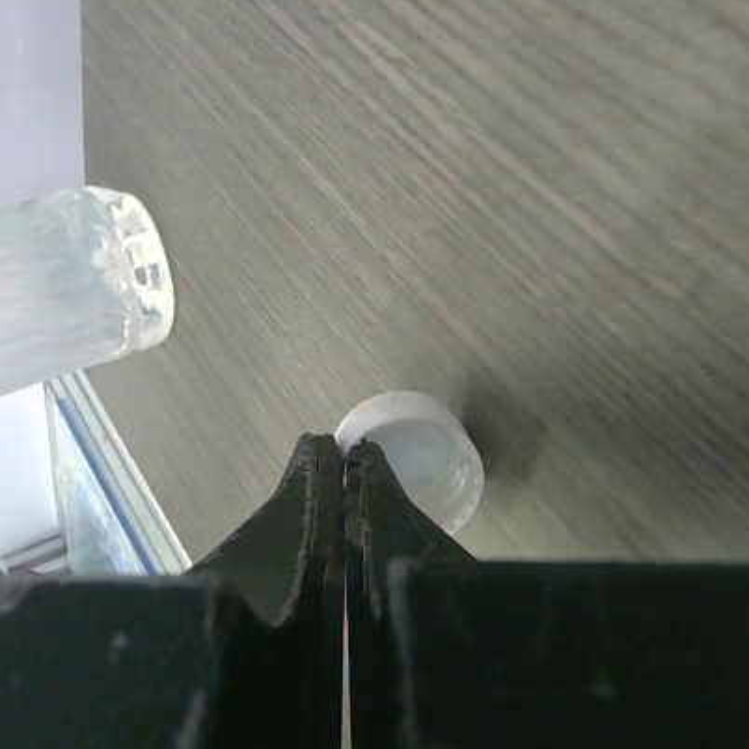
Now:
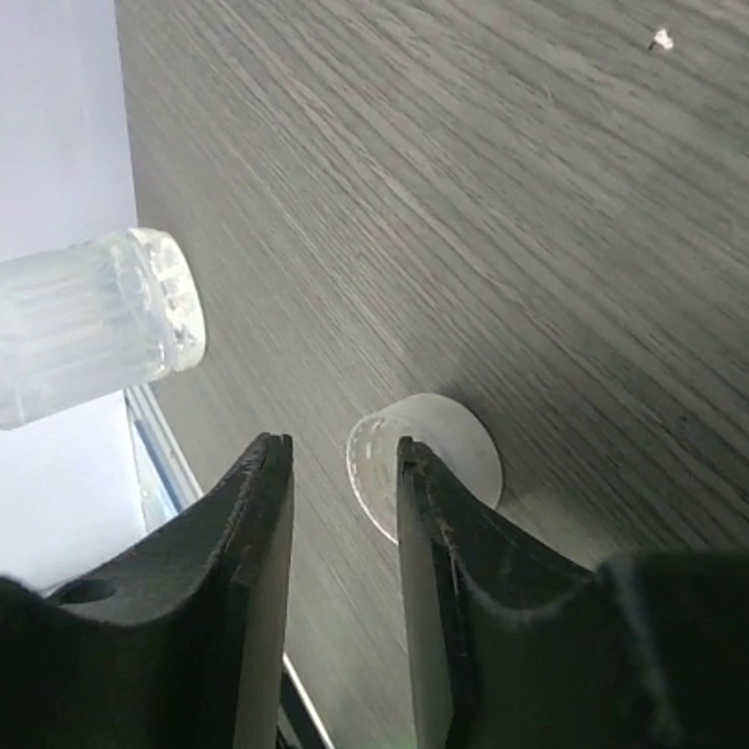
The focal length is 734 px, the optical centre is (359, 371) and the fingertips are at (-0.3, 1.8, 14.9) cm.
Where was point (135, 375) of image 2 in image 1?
[90, 355]
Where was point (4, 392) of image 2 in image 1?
out of view
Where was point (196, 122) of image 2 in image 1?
[192, 67]
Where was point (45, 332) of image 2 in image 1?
out of view
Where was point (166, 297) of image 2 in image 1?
[133, 267]
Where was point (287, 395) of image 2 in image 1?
[291, 384]
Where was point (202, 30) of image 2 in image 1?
out of view
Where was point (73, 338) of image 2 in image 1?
[24, 312]
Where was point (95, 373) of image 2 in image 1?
[48, 352]
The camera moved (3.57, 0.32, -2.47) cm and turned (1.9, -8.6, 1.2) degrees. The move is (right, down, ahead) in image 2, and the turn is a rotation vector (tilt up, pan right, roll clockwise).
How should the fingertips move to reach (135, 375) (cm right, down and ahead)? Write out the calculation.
Match in image 1: (90, 355)
Lens distortion: small
With the camera's turn undone = (90, 355) rotated by (-1.9, 8.6, -1.2) degrees = (209, 384)
Shift in x = 209 − 135 = 74 px
Pixels from centre = 209 − 359 = -150 px
Depth = (focal length × move right − pixels from centre × move ahead) ÷ shift = (734 × 3.57 − (-150) × (-2.47)) ÷ 74 = (2620.38 − 370.5) ÷ 74 = 2249.88 ÷ 74 = 30.4 cm
Right of the camera = (x − centre x) × depth ÷ focal length = (135 − 359) × 30.4 ÷ 734 = -9.3 cm
Down from the camera = (y − centre y) × depth ÷ focal length = (375 − 371) × 30.4 ÷ 734 = 0.2 cm
Offset = (right, down, depth) − fingertips = (-9.3, 0.2, 30.4) − (-0.3, 1.8, 14.9) = (-9.0, -1.6, 15.5) cm
Would closing now pinch that exact spot? no
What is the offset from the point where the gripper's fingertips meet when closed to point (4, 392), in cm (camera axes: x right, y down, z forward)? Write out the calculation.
Match in image 1: out of view, so can't triangulate
Depth ≈ 26.6 cm
Right of the camera = (x − centre x) × depth ÷ focal length = (4 − 359) × 26.6 ÷ 734 = -12.9 cm
Down from the camera = (y − centre y) × depth ÷ focal length = (392 − 371) × 26.6 ÷ 734 = 0.8 cm
Offset = (right, down, depth) − fingertips = (-12.9, 0.8, 26.6) − (-0.3, 1.8, 14.9) = (-12.6, -1.0, 11.7) cm
Would closing now pinch that exact spot? no
